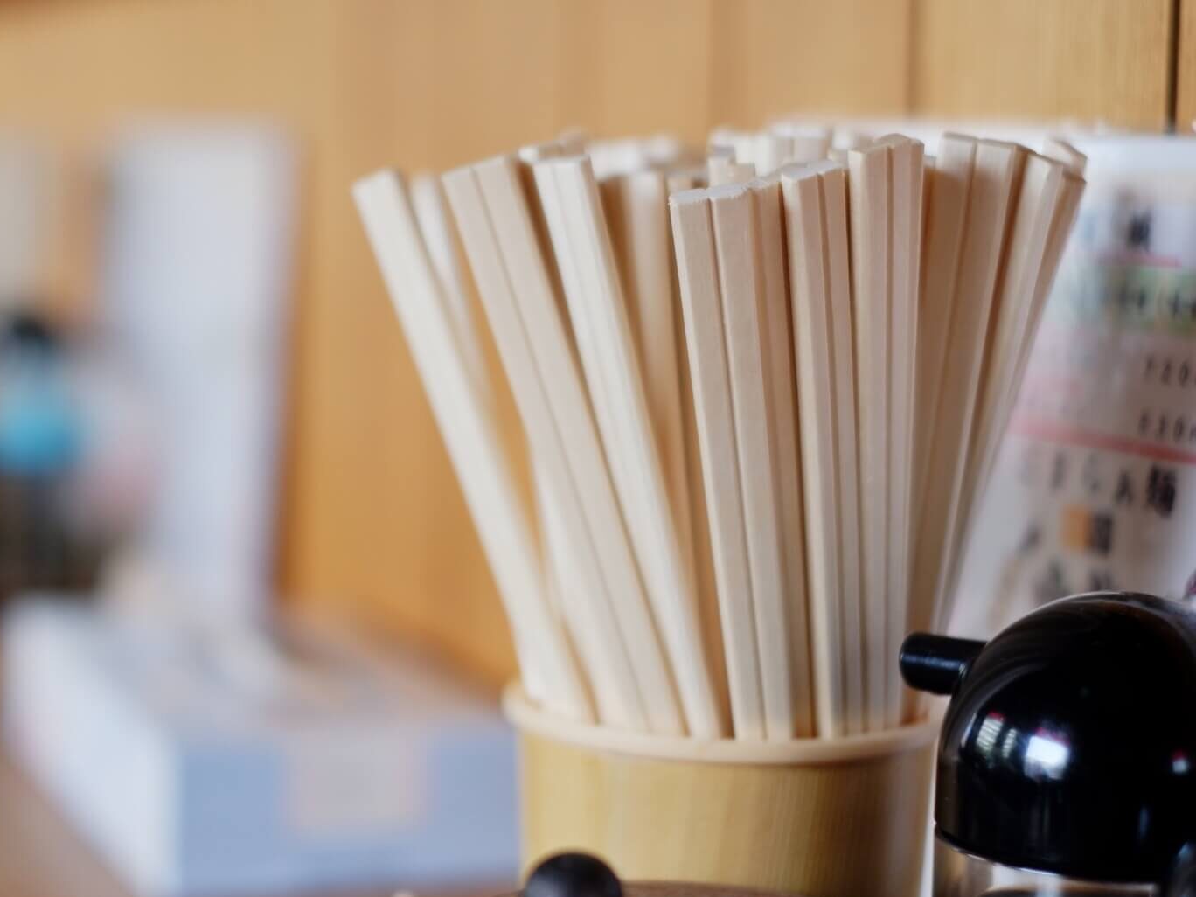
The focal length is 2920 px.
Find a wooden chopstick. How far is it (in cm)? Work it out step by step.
Pixel: (872, 399)
Endpoints: (867, 148), (878, 726)
Size in pixels = √((878 − 867)² + (726 − 148)²) = 578 px
Actual size ≈ 11.6 cm
Distance = focal length × actual size ÷ size in pixels = 2920 × 11.6 ÷ 578 = 58.6 cm
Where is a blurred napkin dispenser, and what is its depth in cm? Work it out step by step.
Pixel: (256, 754)
Endpoints: (4, 698), (513, 814)
Size in pixels = √((513 − 4)² + (814 − 698)²) = 522 px
Actual size ≈ 17.9 cm
Distance = focal length × actual size ÷ size in pixels = 2920 × 17.9 ÷ 522 = 100.1 cm
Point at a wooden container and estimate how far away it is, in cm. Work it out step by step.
Pixel: (738, 812)
Endpoints: (520, 779), (926, 839)
Size in pixels = √((926 − 520)² + (839 − 779)²) = 410 px
Actual size ≈ 8.7 cm
Distance = focal length × actual size ÷ size in pixels = 2920 × 8.7 ÷ 410 = 62.0 cm
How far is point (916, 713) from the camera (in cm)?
63.0
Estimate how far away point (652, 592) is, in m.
0.62
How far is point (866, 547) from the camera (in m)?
0.60
